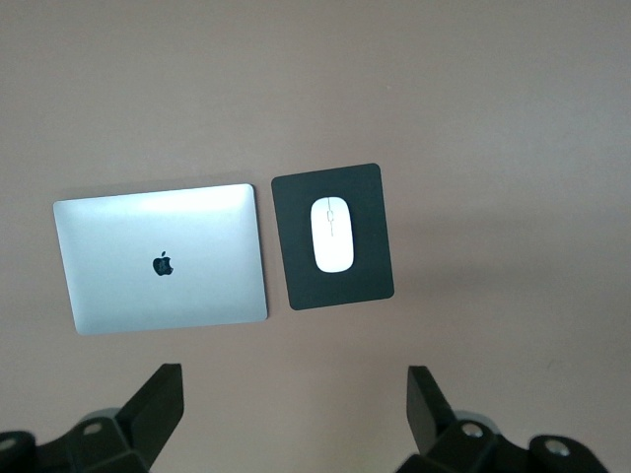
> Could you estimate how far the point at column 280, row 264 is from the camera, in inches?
Somewhere near 23.2 inches.
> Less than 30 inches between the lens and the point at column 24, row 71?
yes
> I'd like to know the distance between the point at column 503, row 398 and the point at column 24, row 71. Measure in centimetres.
About 89.0 centimetres apart.
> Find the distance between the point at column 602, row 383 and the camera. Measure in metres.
Looks like 0.618 metres.
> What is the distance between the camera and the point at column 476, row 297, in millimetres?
About 598 millimetres.
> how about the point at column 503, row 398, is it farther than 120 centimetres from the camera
no
